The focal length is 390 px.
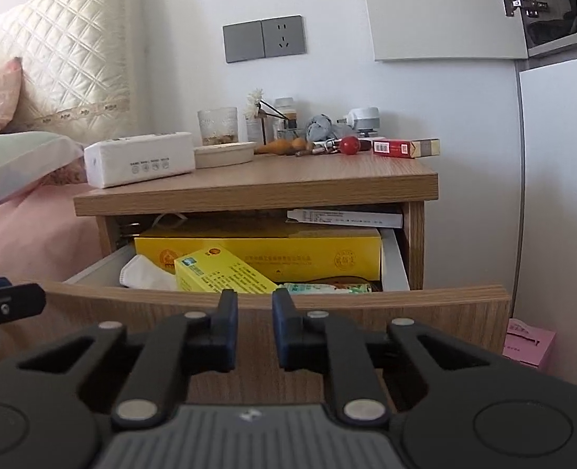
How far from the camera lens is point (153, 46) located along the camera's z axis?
0.781 meters

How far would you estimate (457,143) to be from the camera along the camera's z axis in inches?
30.01

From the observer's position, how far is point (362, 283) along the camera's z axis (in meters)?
0.398

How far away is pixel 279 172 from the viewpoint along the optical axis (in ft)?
1.453

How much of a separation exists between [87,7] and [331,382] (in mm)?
885

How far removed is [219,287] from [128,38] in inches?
25.59

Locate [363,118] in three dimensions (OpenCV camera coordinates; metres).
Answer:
(0.146, -0.219, 0.712)

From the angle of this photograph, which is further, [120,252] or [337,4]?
[337,4]

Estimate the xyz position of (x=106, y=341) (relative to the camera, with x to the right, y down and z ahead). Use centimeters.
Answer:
(-4.0, 2.4, 7.7)

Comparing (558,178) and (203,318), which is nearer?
(203,318)

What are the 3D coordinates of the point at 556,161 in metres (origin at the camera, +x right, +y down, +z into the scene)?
(0.508, -0.123, 0.596)

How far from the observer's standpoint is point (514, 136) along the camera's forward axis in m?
0.737

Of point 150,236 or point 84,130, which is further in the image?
point 84,130

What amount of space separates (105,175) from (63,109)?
0.406 m

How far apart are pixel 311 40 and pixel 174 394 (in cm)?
80.5

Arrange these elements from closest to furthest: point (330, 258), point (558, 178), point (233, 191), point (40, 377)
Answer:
1. point (40, 377)
2. point (233, 191)
3. point (330, 258)
4. point (558, 178)

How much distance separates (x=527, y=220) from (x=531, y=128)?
0.200 meters

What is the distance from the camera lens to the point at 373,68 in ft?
2.434

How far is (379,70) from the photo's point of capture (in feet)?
2.432

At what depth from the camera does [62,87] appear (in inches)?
27.02

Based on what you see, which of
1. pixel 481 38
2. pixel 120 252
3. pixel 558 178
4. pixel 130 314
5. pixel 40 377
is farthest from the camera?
pixel 481 38

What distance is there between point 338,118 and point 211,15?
1.184ft

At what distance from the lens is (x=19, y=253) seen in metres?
0.404
